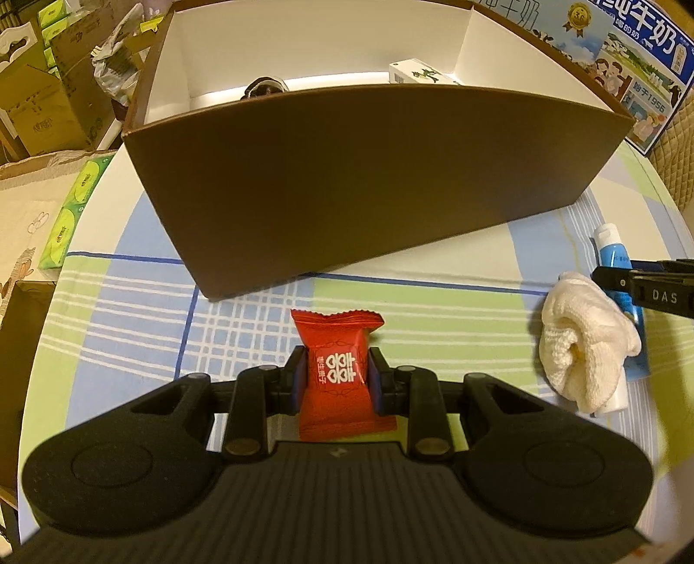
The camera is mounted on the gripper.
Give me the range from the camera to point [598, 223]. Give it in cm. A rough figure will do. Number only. 26
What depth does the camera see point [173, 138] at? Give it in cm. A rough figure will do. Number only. 9
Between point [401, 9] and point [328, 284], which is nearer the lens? point [328, 284]
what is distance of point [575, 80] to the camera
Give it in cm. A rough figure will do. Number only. 20
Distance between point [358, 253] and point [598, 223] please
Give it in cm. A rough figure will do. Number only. 27
